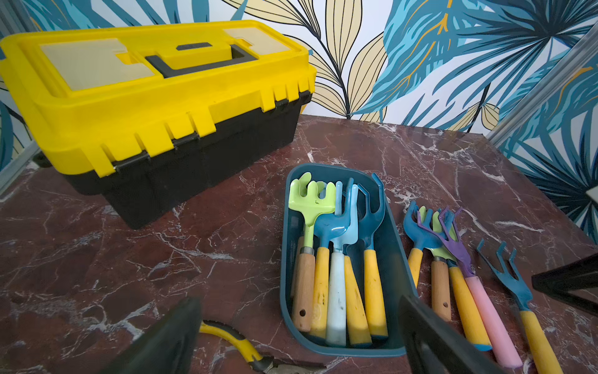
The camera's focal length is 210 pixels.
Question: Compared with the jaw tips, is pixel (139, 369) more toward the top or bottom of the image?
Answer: bottom

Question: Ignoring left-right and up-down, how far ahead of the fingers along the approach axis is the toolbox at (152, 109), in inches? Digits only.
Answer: 6.2

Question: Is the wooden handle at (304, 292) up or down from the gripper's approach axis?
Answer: down

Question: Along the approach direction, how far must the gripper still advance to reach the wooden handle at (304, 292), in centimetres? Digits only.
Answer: 10.3

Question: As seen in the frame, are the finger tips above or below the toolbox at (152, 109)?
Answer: below

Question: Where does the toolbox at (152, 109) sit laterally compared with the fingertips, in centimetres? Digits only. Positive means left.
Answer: +14.6

